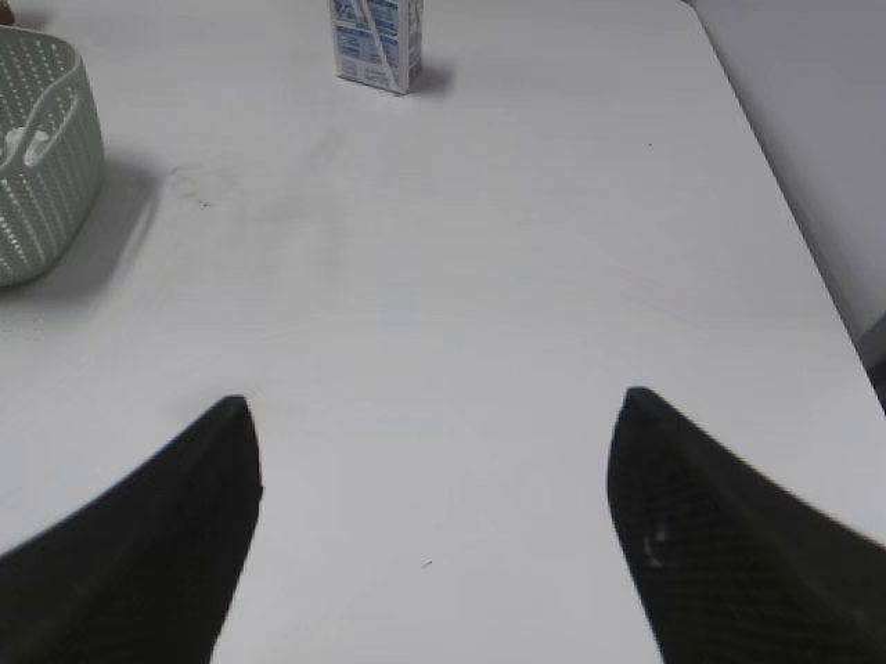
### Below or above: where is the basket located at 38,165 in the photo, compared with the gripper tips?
Above

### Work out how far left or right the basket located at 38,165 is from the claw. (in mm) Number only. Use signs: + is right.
-221

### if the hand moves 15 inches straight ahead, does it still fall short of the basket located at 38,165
No

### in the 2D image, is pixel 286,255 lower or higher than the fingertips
Higher

